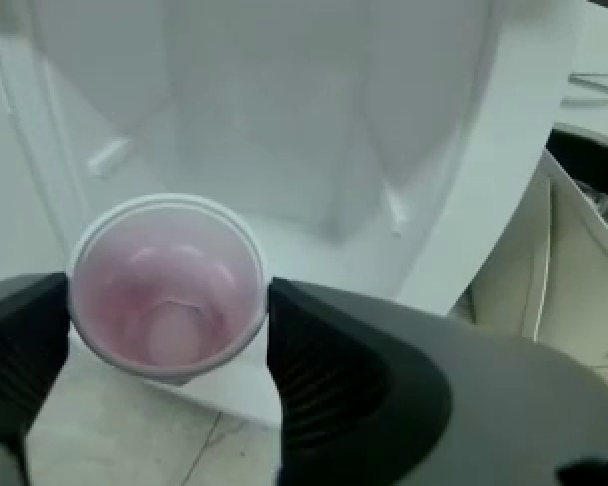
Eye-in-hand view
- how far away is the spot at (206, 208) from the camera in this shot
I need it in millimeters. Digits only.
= 99
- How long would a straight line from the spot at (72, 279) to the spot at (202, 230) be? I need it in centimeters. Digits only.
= 4.6
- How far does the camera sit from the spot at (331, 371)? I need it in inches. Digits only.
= 3.0
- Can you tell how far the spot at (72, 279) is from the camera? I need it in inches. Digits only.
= 3.0
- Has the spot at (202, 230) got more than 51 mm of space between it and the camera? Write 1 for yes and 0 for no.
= 1
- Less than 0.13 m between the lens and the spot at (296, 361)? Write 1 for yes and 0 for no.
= 1
